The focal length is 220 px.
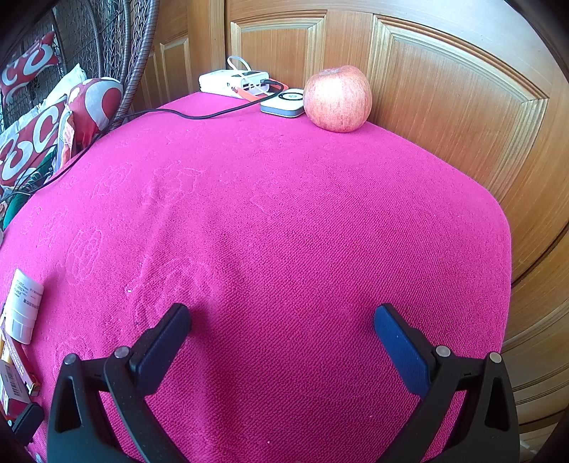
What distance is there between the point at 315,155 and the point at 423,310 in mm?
166

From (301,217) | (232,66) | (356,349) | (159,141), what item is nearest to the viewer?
(356,349)

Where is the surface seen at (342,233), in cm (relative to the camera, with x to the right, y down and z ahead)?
(4.2, -0.5, 14.8)

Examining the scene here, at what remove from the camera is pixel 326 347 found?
105mm

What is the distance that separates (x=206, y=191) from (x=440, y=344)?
20.8 centimetres

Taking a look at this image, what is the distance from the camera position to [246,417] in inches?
3.21

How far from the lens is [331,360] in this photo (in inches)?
3.95

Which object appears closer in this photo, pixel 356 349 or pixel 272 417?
pixel 272 417

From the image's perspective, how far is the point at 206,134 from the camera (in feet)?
0.784

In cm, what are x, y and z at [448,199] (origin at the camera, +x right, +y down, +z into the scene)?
(16.7, -4.1, 17.0)

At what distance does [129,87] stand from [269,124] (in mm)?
328

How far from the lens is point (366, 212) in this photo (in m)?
0.159

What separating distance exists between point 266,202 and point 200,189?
61mm

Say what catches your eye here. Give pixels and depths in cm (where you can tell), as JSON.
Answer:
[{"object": "pill bottle", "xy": [24, 306]}, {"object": "apple", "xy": [338, 98], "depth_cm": 19.1}, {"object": "white power bank", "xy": [232, 82], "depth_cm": 30.1}]

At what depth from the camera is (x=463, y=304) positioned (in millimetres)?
111

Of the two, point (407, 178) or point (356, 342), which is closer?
point (356, 342)

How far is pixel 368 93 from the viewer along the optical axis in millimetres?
192

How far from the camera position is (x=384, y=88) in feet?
0.719
